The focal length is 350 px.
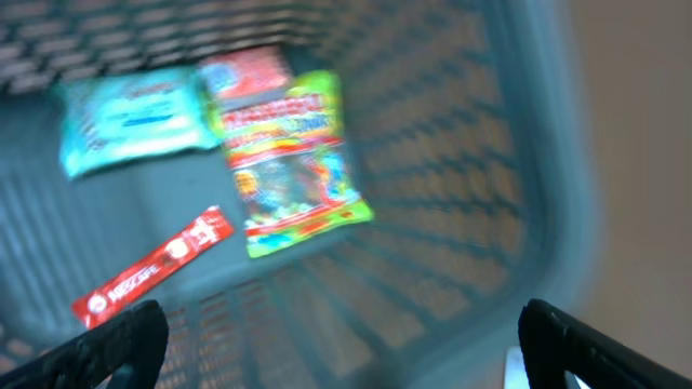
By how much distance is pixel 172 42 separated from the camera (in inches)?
11.91

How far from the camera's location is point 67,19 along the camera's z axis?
9.48 inches

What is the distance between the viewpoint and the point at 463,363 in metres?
0.172

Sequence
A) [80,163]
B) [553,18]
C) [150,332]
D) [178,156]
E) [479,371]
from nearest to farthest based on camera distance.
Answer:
1. [150,332]
2. [479,371]
3. [553,18]
4. [80,163]
5. [178,156]

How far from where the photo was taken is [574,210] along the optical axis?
8.25 inches

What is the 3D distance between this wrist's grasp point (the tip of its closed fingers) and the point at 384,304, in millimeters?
152

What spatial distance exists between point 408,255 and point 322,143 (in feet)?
0.506

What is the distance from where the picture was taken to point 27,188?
30.9 centimetres

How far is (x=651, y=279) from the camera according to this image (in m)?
0.445

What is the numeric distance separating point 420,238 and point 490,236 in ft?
0.263

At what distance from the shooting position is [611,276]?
0.495 metres

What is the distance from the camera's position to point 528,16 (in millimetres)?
196

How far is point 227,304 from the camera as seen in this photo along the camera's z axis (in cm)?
31.3

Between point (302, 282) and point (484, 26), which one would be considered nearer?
point (484, 26)

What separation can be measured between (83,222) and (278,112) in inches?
8.27

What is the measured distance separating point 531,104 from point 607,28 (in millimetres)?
284

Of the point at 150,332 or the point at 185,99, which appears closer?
the point at 150,332

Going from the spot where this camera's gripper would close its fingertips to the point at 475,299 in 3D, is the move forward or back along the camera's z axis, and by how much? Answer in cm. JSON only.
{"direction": "forward", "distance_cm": 12.3}

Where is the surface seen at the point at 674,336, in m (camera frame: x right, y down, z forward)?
(0.420, 0.181, 0.448)

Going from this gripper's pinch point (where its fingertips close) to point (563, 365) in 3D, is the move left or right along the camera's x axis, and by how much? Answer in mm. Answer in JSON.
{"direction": "right", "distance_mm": 50}

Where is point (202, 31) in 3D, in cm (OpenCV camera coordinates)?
(-12.6, -14.3, 30.2)

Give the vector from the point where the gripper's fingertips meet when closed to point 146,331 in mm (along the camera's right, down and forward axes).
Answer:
(-49, 0, -9)

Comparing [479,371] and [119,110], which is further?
[119,110]

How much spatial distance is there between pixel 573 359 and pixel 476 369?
0.371 feet

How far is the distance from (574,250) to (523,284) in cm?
3.6

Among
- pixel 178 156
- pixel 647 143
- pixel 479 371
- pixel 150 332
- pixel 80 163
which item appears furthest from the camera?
pixel 647 143

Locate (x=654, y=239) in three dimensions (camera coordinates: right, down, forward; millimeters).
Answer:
(376, 53, 425)
